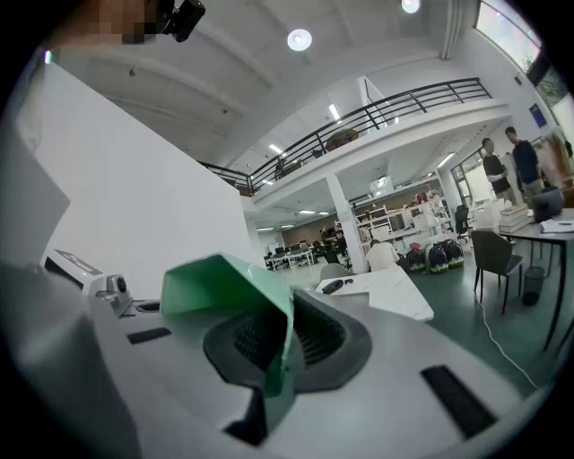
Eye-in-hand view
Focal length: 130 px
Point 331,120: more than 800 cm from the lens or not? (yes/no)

no

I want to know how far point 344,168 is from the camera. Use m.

about 2.616 m

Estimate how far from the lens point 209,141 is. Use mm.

about 4423 mm

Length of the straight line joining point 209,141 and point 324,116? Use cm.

about 471.3 cm

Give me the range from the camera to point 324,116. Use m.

about 4.522 m

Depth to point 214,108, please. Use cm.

about 322.8 cm

